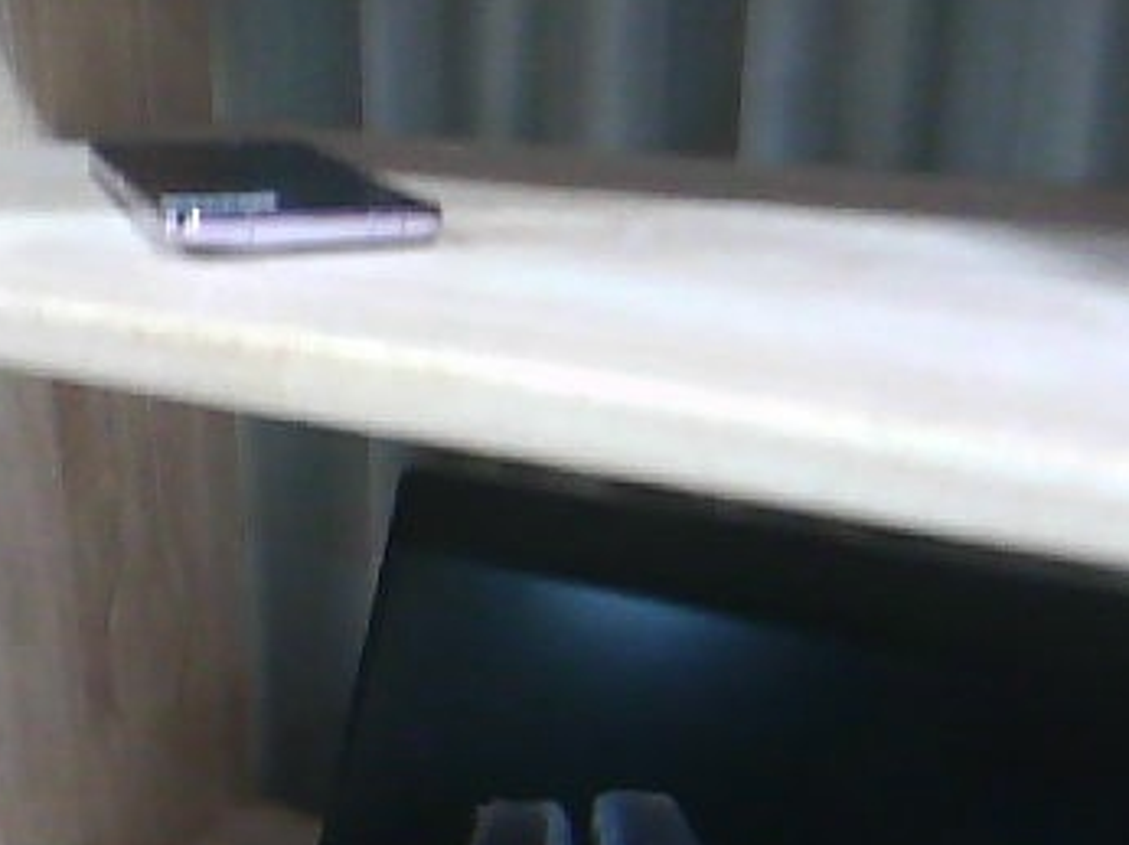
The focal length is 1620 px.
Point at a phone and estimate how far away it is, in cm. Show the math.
Pixel: (200, 194)
Edge pixels: (115, 195), (419, 195)
Size in pixels = 419 − 115 = 304 px
Real size ≈ 8.6 cm
Distance from the camera = focal length × real size ÷ size in pixels = 1620 × 8.6 ÷ 304 = 45.8 cm
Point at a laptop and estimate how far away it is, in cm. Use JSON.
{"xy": [925, 732], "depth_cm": 54.8}
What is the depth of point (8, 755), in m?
0.64
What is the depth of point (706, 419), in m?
0.30
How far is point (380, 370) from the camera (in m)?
0.33
